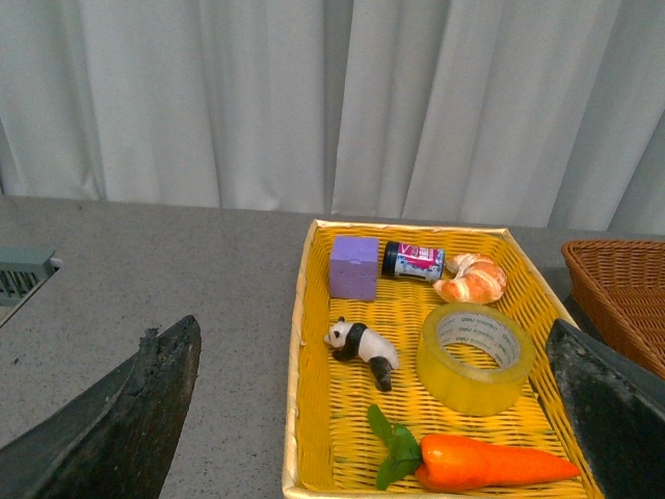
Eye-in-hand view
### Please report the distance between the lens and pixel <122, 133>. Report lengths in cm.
66.4cm

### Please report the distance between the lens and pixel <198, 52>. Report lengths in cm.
60.3cm

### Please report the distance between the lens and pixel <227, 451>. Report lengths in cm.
36.0cm

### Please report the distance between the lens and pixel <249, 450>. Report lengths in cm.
36.2cm

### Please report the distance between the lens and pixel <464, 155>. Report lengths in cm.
66.9cm

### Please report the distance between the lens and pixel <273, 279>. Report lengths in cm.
57.2cm

